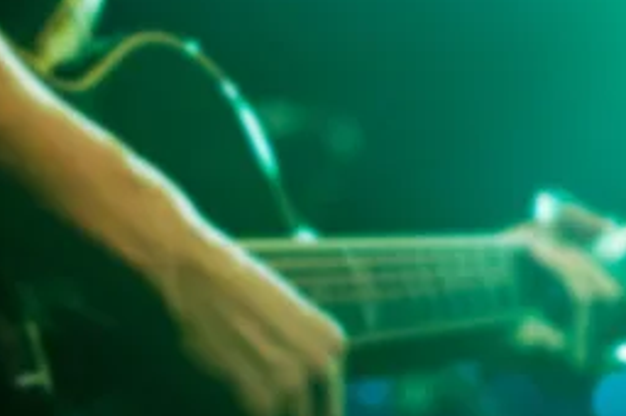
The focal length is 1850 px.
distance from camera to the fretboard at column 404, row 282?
~1.263 m
